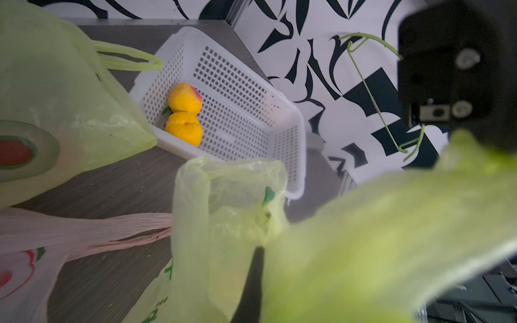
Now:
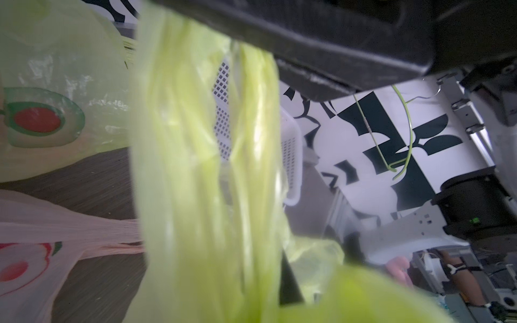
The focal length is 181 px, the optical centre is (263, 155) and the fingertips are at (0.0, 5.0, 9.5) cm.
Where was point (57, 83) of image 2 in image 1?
[19, 111]
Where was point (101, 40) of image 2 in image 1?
[65, 53]
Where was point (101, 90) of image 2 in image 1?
[71, 111]
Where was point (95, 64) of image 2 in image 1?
[61, 82]
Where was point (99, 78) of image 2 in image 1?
[68, 98]
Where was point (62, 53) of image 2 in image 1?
[19, 76]
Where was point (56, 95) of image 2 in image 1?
[20, 124]
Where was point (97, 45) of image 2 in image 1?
[61, 59]
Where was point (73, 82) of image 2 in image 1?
[38, 107]
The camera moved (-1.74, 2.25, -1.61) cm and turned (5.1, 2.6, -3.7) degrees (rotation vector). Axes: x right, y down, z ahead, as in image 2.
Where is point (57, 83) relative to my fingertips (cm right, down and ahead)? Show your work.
Match in image 1: (19, 111)
Lens distortion: small
Corrected for the turn = (19, 111) rotated by (-5.1, -2.6, 3.7) degrees = (3, 109)
Shift in x = 3 − 57 = -54 px
Pixels from centre = 3 − 263 = -260 px
Depth = (focal length × move right − pixels from centre × move ahead) ÷ shift = (181 × (-1.74) − (-260) × (-1.61)) ÷ (-54) = (-314.94 − 418.6) ÷ (-54) = -733.54 ÷ (-54) = 13.6 cm
Right of the camera ≈ -15.5 cm
Down from the camera ≈ -5.1 cm
Offset = (right, down, depth) − fingertips = (-15.5, -5.1, 13.6) − (0.0, 5.0, 9.5) = (-15.5, -10.1, 4.1) cm
Would closing now pinch that exact spot? no
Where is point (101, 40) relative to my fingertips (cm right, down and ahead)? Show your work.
Match in image 1: (65, 53)
Lens distortion: small
Corrected for the turn = (65, 53) rotated by (-5.1, -2.6, 3.7) degrees = (63, 56)
Shift in x = 63 − 101 = -38 px
Pixels from centre = 63 − 263 = -200 px
Depth = (focal length × move right − pixels from centre × move ahead) ÷ shift = (181 × (-1.74) − (-200) × (-1.61)) ÷ (-38) = (-314.94 − 322) ÷ (-38) = -636.94 ÷ (-38) = 16.8 cm
Right of the camera ≈ -15.2 cm
Down from the camera ≈ -10.0 cm
Offset = (right, down, depth) − fingertips = (-15.2, -10.0, 16.8) − (0.0, 5.0, 9.5) = (-15.2, -15.0, 7.3) cm
Would closing now pinch that exact spot? no
